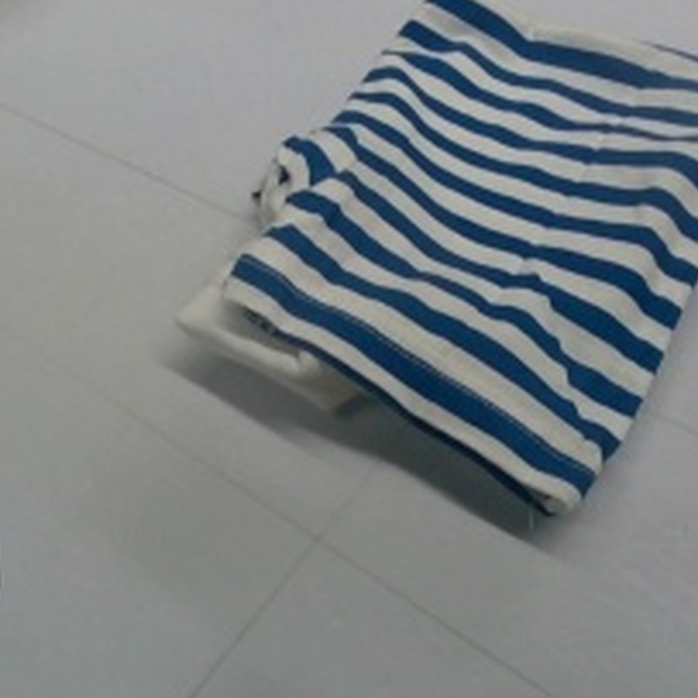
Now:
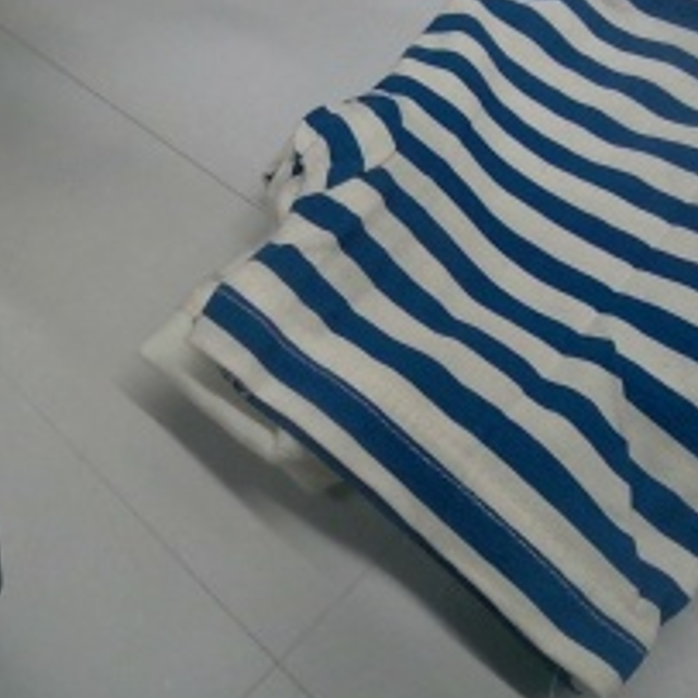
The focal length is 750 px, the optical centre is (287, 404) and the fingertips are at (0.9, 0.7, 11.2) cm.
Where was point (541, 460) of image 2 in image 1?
[499, 353]
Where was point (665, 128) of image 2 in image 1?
[553, 135]
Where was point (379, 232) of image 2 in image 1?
[354, 214]
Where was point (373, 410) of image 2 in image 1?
[370, 330]
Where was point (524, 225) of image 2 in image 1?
[458, 206]
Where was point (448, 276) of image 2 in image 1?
[408, 242]
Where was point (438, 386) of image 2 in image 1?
[415, 311]
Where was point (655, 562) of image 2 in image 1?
[591, 418]
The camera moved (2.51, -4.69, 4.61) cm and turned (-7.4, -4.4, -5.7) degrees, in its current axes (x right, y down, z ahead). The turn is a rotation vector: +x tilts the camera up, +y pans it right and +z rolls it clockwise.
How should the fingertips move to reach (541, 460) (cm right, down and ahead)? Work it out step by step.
In image 1: (499, 353)
Lens distortion: small
Without the rotation = (499, 353) rotated by (7.4, 4.4, 5.7) degrees = (576, 277)
Shift in y = 277 - 460 = -183 px
Pixels from centre = 277 - 404 = -127 px
Depth = (focal length * move down - pixels from centre * move ahead) / shift = (750 * (-4.69) - (-127) * 4.61) / (-183) = (-3517.5 - (-585.47)) / (-183) = -2932.03 / (-183) = 16.0 cm
Right of the camera = (x - centre x) * depth / focal length = (541 - 287) * 16.0 / 750 = 5.4 cm
Down from the camera = (y - centre y) * depth / focal length = (460 - 404) * 16.0 / 750 = 1.2 cm
From the fingertips = (right, down, depth) - fingertips = (5.4, 1.2, 16.0) - (0.9, 0.7, 11.2) = (4.5, 0.5, 4.8) cm
If I closed now, would that point be between the fingertips? no
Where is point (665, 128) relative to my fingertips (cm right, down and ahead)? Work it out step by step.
In image 1: (553, 135)
Lens distortion: small
Without the rotation = (553, 135) rotated by (7.4, 4.4, 5.7) degrees = (670, 43)
Shift in y = 43 - 128 = -85 px
Pixels from centre = 43 - 404 = -361 px
Depth = (focal length * move down - pixels from centre * move ahead) / shift = (750 * (-4.69) - (-361) * 4.61) / (-85) = (-3517.5 - (-1664.21)) / (-85) = -1853.29 / (-85) = 21.8 cm
Right of the camera = (x - centre x) * depth / focal length = (665 - 287) * 21.8 / 750 = 11.0 cm
Down from the camera = (y - centre y) * depth / focal length = (128 - 404) * 21.8 / 750 = -8.0 cm
From the fingertips = (right, down, depth) - fingertips = (11.0, -8.0, 21.8) - (0.9, 0.7, 11.2) = (10.1, -8.7, 10.6) cm
If I closed now, would that point be between the fingertips? no
